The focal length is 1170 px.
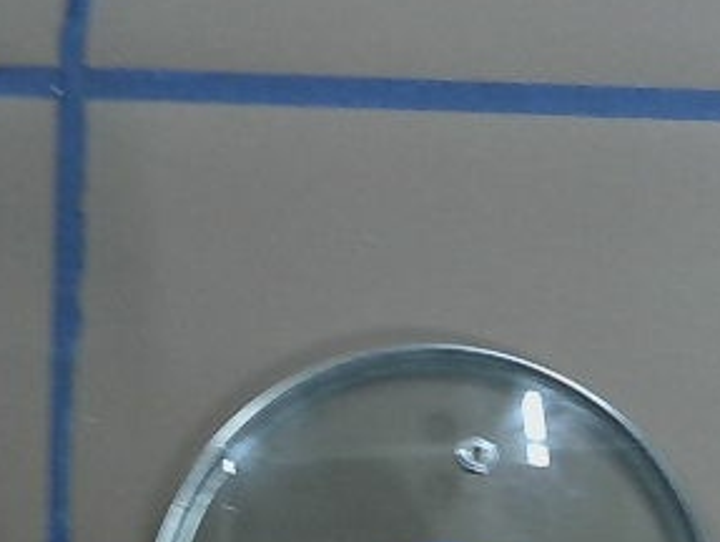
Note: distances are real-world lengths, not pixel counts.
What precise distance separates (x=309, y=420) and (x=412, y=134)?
0.310 ft

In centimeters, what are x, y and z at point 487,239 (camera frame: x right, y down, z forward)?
(4.0, -1.0, 36.4)

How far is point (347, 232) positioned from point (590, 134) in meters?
0.08

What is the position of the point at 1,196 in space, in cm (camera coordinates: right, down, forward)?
(-10.9, -2.2, 36.6)

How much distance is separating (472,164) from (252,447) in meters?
0.11

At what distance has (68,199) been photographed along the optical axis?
366mm

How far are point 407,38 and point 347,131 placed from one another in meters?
0.04

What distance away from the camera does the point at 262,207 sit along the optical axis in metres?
0.37

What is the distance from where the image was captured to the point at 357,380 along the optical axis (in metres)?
0.36

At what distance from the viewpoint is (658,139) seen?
368mm

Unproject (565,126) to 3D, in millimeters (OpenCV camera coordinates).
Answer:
(65, -45, 369)

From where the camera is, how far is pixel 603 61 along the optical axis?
37.2cm

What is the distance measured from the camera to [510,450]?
0.35 meters

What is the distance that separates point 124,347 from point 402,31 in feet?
0.43

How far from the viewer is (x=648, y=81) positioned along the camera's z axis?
0.37 meters

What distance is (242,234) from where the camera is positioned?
36.5 centimetres

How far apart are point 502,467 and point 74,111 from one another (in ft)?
0.56

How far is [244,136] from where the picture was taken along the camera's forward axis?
368 mm
